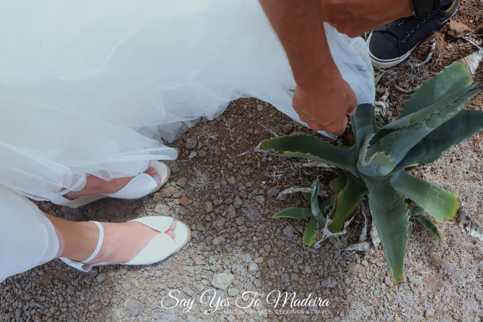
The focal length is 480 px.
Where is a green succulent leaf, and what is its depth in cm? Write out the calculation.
Pixel: (411, 131)
Edges: (359, 168), (475, 84)
Apparent size = √((475 − 359)² + (168 − 84)²) = 143 px
True size ≈ 19.7 cm
Depth = focal length × true size / apparent size = 480 × 19.7 / 143 = 66.1 cm
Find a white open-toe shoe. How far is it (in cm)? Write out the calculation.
Pixel: (150, 249)
Edges: (65, 263), (189, 232)
Apparent size = √((189 − 65)² + (263 − 232)²) = 128 px
True size ≈ 24.3 cm
Depth = focal length × true size / apparent size = 480 × 24.3 / 128 = 91.1 cm
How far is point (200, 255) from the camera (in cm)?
91.8
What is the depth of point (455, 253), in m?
0.86
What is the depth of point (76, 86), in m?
0.63
